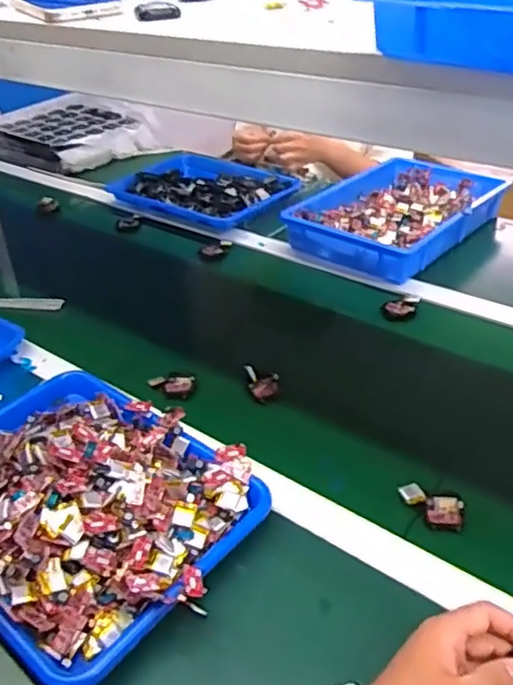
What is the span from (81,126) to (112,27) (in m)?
0.946

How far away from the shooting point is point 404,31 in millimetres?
346

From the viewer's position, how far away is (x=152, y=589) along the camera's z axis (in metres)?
0.516

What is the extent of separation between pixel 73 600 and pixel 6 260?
1.326m

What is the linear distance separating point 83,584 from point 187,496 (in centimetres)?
11.5

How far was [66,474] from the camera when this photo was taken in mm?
582

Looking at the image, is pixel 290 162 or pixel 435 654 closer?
pixel 435 654

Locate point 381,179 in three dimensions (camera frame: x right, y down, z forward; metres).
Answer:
(0.232, -0.303, 1.187)

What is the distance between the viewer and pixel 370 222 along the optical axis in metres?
1.054

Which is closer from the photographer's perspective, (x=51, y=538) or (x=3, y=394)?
(x=51, y=538)

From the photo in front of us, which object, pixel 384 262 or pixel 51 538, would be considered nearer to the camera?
pixel 51 538

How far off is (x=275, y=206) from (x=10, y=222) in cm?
83.5

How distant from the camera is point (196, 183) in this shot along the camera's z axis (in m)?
1.226

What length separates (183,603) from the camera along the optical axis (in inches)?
20.07

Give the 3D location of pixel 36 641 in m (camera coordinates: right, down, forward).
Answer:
(-0.172, 0.233, 0.502)

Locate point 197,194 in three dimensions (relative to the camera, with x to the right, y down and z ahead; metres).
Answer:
(-0.109, -0.273, 1.177)

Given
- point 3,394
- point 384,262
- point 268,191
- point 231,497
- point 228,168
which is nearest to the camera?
point 231,497

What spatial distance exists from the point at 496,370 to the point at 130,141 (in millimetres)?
988

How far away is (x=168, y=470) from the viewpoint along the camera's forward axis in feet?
2.034

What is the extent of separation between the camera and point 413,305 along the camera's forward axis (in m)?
0.890

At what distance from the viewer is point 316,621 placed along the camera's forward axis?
55.1cm

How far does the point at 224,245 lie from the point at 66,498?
583 mm

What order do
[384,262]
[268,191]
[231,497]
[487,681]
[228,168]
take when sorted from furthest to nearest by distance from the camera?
[228,168], [268,191], [384,262], [231,497], [487,681]
